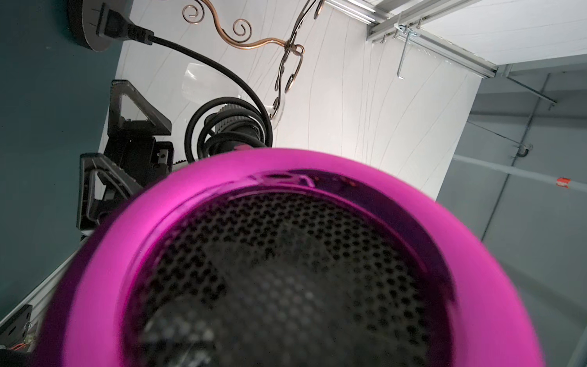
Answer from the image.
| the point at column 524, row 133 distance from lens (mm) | 2585 |
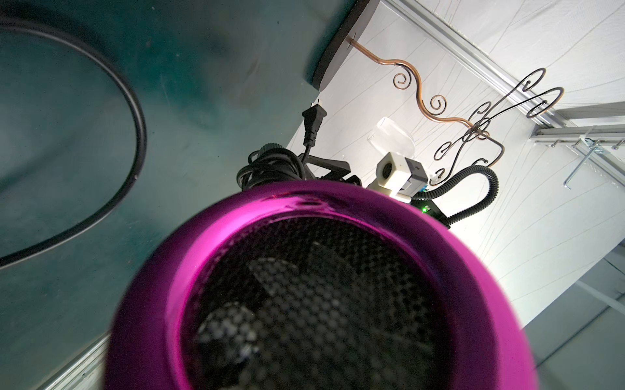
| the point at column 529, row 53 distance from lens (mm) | 478 |
